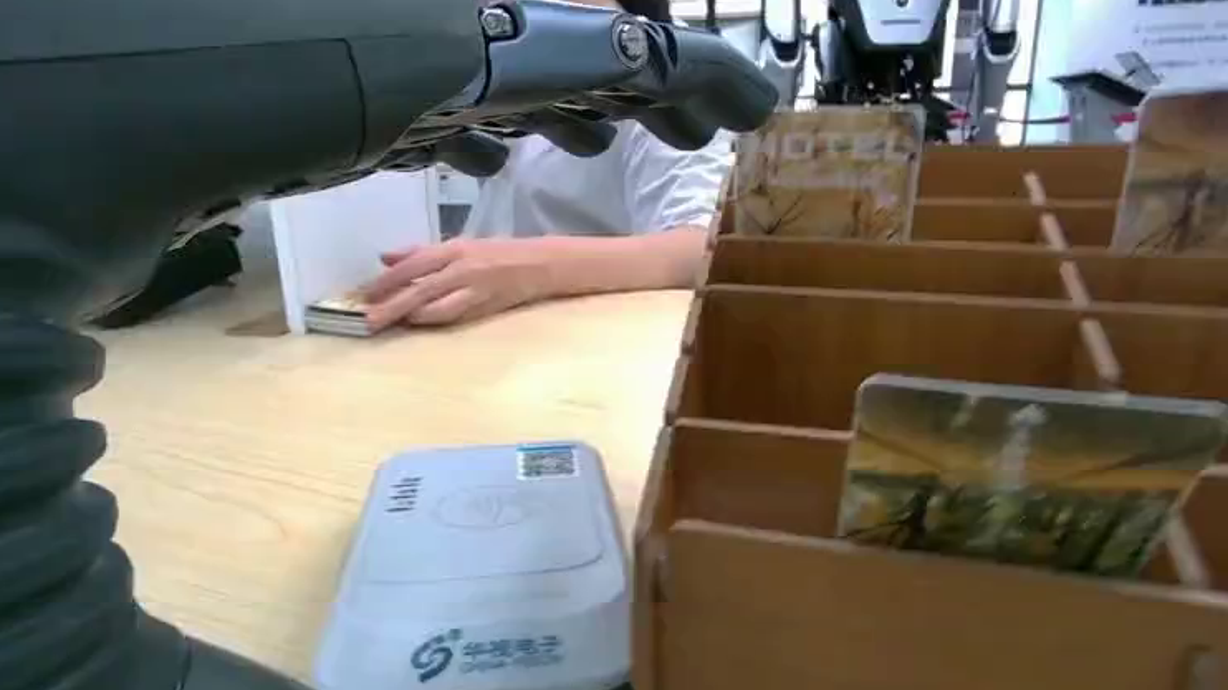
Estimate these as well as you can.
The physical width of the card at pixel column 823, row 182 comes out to 52 millimeters.
